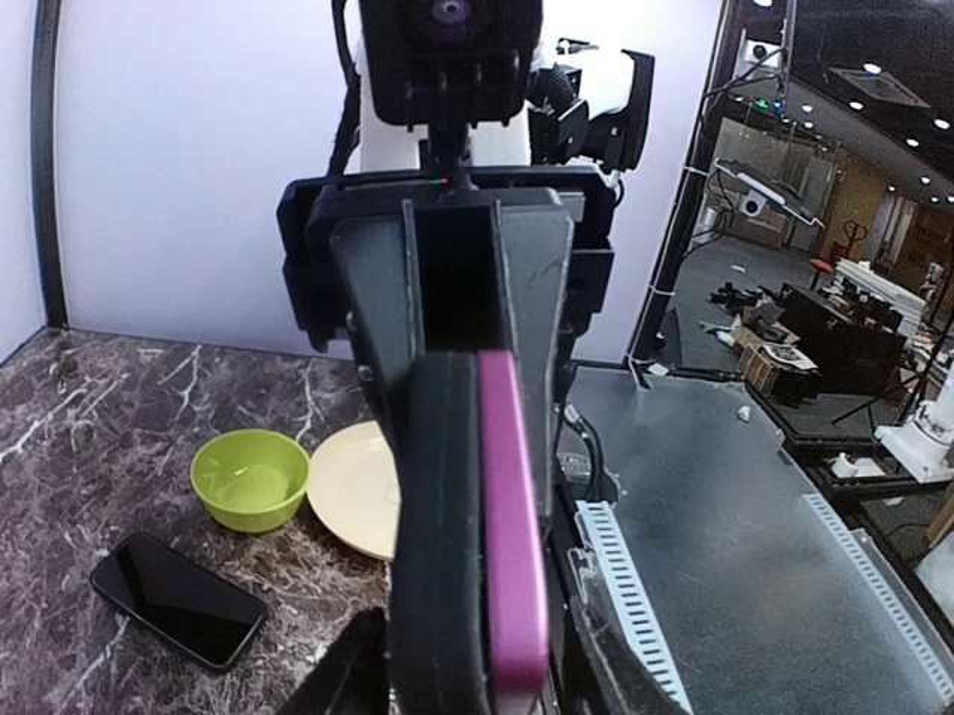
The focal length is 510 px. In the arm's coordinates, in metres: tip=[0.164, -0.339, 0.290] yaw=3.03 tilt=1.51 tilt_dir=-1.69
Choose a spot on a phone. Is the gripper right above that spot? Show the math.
Phone: pixel (210, 618)
Spot straight below the gripper: (477, 630)
Gap right in the image ≈ -0.161 m
Gap up in the image ≈ 0.141 m
Image right, in the arm's axes = (cos(yaw), sin(yaw)) = (cos(3.03), sin(3.03)) = (-0.994, 0.111)
Image up, in the arm's axes = (-sin(yaw), cos(yaw)) = (-0.111, -0.994)
Move = gap right × image right + gap up × image up = -0.161 × (-0.994, 0.111) + 0.141 × (-0.111, -0.994) = (0.144, -0.158) m
New position = tip + move = (0.164, -0.339) + (0.144, -0.158) = (0.308, -0.497) m
Length of the move = √(0.144² + (-0.158)²) = 0.214 m
Lined up (within 0.02 m)? 0.214 ≥ 0.02, so no
